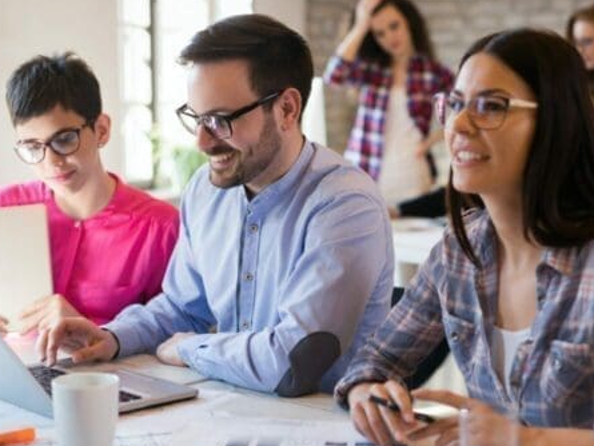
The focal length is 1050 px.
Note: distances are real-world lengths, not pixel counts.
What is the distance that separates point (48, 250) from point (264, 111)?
0.52m

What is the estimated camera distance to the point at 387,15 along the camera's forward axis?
4.67 m

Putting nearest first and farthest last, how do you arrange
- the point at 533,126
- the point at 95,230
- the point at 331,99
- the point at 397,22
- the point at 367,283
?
1. the point at 533,126
2. the point at 367,283
3. the point at 95,230
4. the point at 397,22
5. the point at 331,99

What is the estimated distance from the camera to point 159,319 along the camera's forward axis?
6.77 ft

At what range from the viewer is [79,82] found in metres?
2.28

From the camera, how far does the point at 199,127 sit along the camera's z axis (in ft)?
6.39

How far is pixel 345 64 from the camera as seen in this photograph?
15.8ft

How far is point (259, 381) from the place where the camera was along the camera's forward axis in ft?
5.59

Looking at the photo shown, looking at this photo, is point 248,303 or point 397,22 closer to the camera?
point 248,303

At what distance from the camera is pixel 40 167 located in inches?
87.6

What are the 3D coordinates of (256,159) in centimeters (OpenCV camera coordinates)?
(-8, -12, 197)

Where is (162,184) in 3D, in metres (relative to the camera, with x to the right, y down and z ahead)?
(-0.65, -0.18, 5.08)

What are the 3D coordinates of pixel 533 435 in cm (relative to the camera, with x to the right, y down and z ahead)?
(30, 27, 134)

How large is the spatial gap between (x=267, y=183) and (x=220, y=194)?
14 cm

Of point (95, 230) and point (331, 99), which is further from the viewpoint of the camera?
point (331, 99)

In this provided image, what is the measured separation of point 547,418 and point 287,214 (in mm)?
668

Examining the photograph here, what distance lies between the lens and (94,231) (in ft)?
7.50

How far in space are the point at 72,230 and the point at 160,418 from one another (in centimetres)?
84

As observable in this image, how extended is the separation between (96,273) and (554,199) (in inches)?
44.8

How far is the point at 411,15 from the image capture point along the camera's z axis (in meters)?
4.69

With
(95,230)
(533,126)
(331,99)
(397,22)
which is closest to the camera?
(533,126)

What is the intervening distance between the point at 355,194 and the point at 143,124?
10.8 feet

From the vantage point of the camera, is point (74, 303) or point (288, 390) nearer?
point (288, 390)
